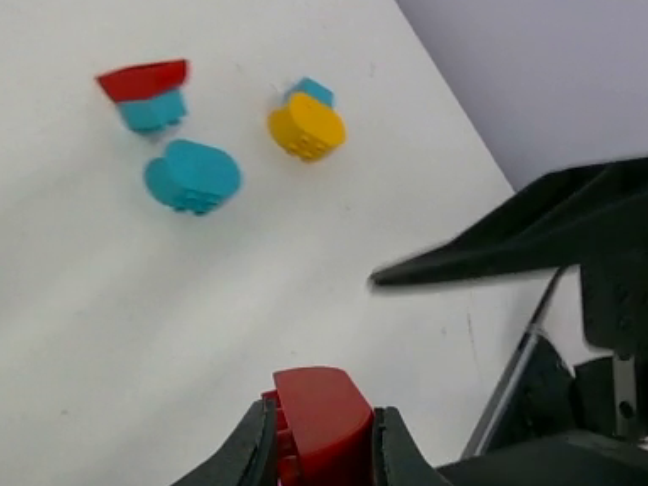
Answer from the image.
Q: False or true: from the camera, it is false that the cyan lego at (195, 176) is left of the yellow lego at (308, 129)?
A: false
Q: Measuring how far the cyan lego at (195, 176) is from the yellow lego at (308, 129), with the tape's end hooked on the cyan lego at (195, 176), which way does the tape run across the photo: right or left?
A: right
